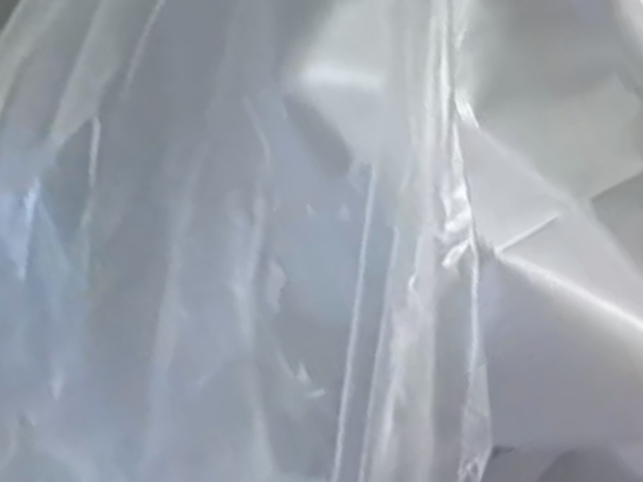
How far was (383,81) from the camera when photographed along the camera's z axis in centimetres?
37.6

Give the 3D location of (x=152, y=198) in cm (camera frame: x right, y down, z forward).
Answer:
(-6.0, -1.7, 40.4)

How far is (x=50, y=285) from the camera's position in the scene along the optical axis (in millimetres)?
419

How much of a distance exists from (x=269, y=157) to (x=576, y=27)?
140 millimetres

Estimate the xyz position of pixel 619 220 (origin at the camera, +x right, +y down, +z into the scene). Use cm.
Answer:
(13.8, -1.0, 43.4)

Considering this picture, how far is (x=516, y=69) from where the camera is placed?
0.415 meters

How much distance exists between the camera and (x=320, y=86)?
38.1 cm

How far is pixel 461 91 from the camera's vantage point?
41.6 centimetres

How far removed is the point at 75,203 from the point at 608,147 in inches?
8.64

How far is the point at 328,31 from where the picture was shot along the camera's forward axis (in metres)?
0.386

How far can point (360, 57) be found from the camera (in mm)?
379

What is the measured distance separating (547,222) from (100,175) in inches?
7.05

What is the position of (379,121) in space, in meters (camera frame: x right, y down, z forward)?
(0.023, -0.046, 0.376)

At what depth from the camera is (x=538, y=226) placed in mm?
420

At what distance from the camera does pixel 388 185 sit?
1.064 feet
